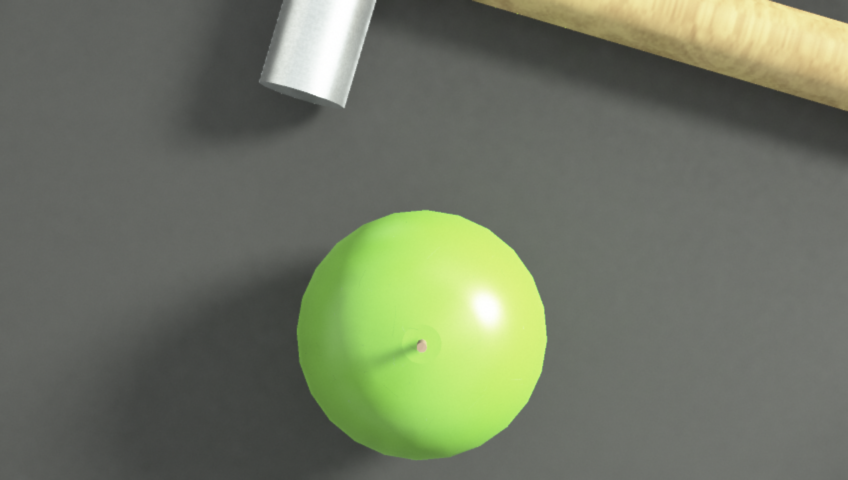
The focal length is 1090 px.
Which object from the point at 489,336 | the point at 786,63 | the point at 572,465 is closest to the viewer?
the point at 489,336

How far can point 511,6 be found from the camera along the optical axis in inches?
12.93

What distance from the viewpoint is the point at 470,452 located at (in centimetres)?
34.4

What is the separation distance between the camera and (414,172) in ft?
1.130

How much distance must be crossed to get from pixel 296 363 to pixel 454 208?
0.070m

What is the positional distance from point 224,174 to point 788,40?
17.6cm

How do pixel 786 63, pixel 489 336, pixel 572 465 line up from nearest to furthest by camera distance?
pixel 489 336 → pixel 786 63 → pixel 572 465

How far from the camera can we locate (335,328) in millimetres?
286

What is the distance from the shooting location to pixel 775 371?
344 mm

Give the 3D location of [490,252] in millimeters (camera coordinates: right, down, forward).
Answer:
(18, 3, 294)

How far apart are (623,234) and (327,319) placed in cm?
10.7

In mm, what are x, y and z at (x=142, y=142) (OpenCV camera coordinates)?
(-89, -31, 344)

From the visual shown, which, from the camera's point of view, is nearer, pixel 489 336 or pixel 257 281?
pixel 489 336

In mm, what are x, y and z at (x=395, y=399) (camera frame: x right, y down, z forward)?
(-7, 41, 282)

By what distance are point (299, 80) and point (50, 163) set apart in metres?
0.089

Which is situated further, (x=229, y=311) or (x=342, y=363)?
(x=229, y=311)

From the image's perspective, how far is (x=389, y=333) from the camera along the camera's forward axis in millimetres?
280

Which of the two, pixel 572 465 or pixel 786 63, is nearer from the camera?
pixel 786 63

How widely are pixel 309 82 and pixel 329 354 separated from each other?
8.3 cm

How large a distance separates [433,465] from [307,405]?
1.73 inches

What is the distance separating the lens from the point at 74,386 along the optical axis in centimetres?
34.4

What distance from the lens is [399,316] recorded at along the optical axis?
0.280 m

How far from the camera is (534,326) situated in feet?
0.968
